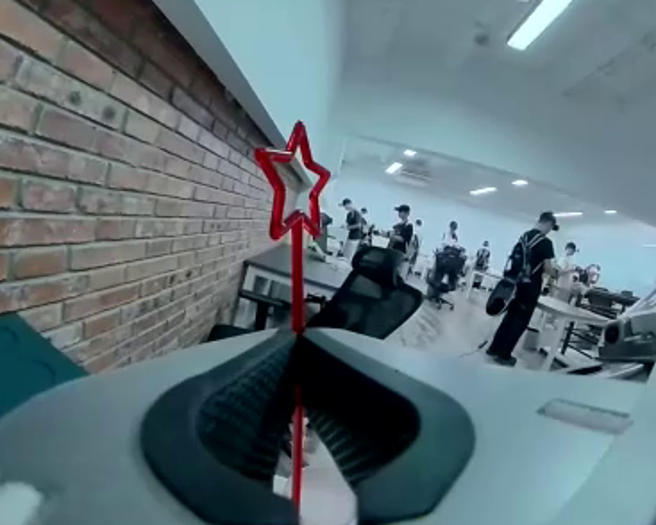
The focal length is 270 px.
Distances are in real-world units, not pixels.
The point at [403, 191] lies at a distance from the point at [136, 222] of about 4.587m.
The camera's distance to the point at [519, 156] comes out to 2.692m.
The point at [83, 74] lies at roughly 0.260m from the camera.
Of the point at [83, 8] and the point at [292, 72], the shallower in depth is the point at [83, 8].
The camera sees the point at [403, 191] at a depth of 4.612m.
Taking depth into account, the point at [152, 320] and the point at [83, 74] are 0.713m apart.
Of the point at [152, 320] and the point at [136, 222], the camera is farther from the point at [152, 320].
